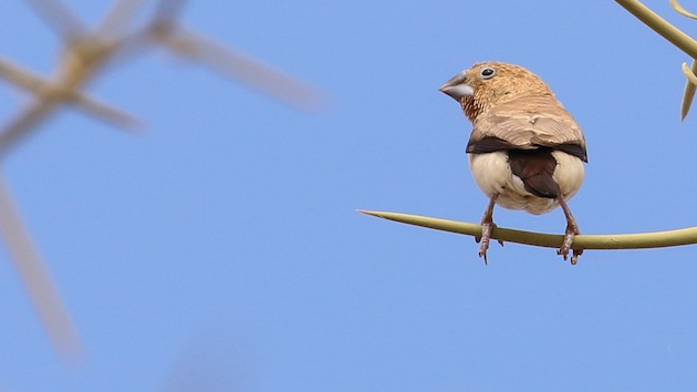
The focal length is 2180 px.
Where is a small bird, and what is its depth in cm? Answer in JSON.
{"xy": [520, 145], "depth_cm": 73.1}
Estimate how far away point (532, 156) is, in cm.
73.5
